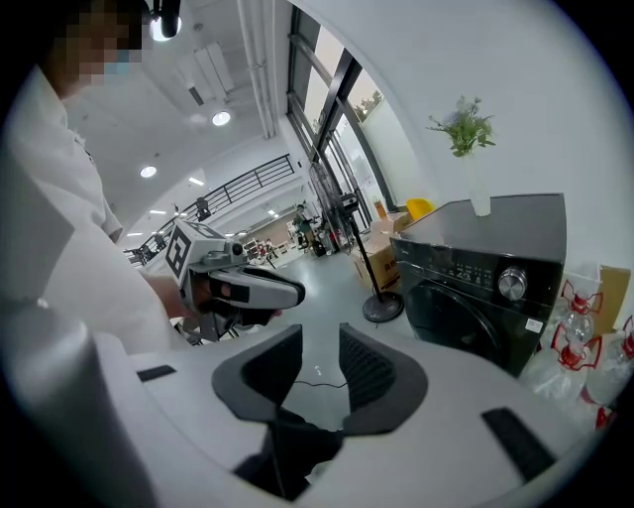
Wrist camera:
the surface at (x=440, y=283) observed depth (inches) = 15.7
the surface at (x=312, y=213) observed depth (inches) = 195.2
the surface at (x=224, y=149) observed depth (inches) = 154.9
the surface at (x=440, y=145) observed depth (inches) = 27.9
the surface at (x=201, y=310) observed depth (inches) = 6.3
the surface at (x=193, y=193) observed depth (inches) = 162.5
